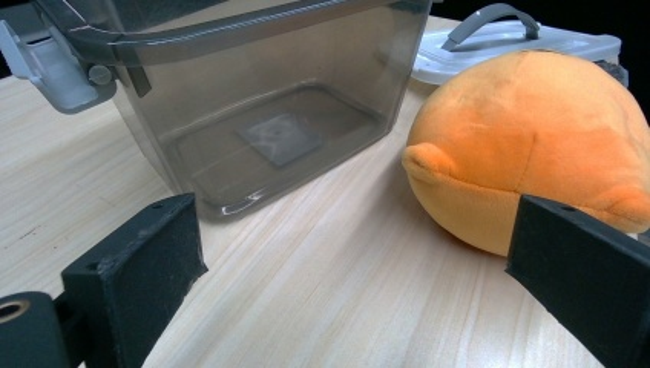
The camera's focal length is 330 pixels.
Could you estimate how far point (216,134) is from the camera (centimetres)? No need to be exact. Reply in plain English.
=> The estimated depth of point (216,134) from the camera is 18 cm.
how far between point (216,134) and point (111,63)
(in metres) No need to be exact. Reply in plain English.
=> The distance separating point (216,134) and point (111,63) is roughly 0.06 m.
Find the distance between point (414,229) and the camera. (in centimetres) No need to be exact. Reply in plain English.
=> Relative to the camera, point (414,229) sits at a depth of 22 cm.
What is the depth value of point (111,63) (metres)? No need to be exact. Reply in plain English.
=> Measured from the camera, point (111,63) is 0.12 m away.
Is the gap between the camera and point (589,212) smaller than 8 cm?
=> nope
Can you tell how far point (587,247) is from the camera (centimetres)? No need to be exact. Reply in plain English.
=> Along the camera's viewing axis, point (587,247) is 6 cm out.
